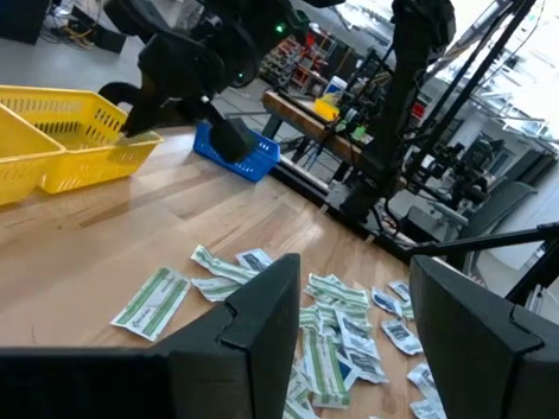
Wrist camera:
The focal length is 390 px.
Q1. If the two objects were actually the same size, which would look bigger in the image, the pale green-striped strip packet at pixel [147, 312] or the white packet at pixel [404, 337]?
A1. the pale green-striped strip packet

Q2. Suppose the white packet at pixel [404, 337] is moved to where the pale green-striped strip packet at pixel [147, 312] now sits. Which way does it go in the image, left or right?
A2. left

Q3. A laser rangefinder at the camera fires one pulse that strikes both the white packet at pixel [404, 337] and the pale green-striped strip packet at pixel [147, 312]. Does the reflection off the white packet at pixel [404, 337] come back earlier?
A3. no

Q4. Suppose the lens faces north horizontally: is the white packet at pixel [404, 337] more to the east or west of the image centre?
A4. east

